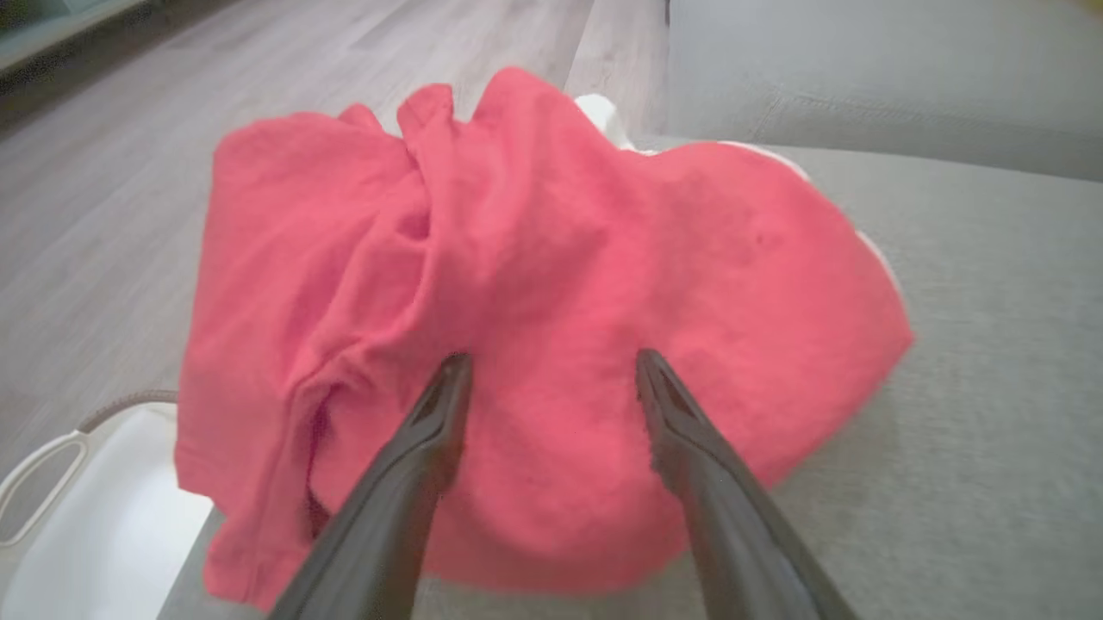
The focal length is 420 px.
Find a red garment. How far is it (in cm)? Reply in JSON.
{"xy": [551, 285], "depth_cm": 10.3}
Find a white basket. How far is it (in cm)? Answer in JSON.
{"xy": [86, 516], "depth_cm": 39.3}
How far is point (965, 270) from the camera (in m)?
0.19
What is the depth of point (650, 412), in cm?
9.1
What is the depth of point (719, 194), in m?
0.13
